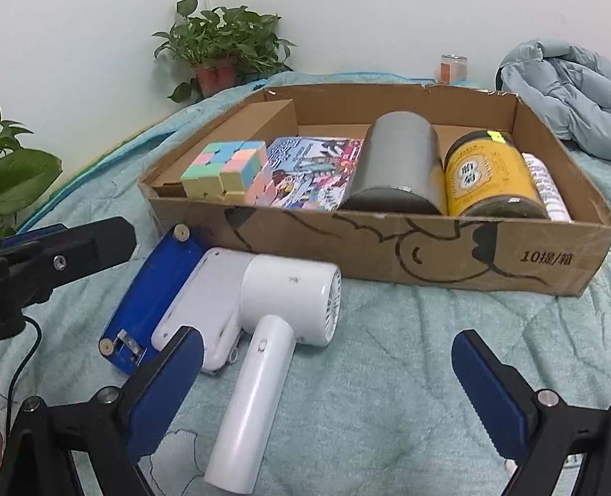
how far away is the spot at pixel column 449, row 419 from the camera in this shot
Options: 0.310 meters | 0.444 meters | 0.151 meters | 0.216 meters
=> 0.151 meters
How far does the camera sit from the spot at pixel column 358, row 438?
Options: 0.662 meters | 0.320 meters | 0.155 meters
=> 0.155 meters
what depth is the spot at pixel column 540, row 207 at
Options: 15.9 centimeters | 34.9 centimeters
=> 15.9 centimeters
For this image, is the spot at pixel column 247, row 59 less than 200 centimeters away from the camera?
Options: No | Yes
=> Yes
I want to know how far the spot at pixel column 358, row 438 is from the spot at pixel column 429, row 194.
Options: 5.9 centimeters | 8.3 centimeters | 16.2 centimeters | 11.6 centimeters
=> 16.2 centimeters
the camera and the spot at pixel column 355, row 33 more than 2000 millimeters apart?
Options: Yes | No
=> No
